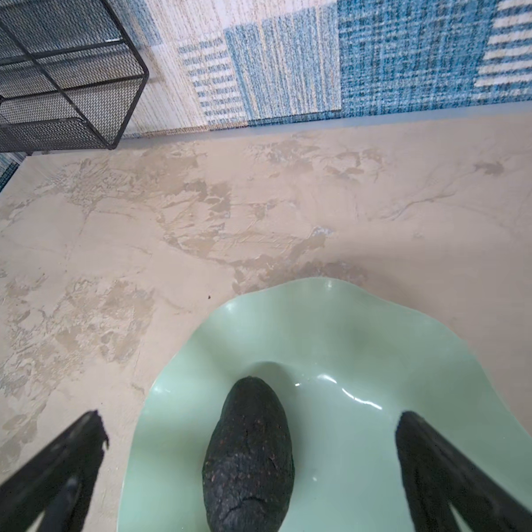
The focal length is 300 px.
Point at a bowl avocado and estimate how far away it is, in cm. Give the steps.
Pixel: (251, 460)
Opposite edges: (205, 454), (292, 454)
Span in the image = 292 - 205 = 87 px
Actual span ≈ 5.5 cm
Depth = focal length × actual span / span in the image = 300 × 5.5 / 87 = 19.0 cm
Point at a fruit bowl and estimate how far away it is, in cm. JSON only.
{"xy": [336, 295], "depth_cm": 20.7}
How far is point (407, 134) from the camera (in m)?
0.330
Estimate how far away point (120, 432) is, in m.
0.270
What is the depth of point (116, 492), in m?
0.247
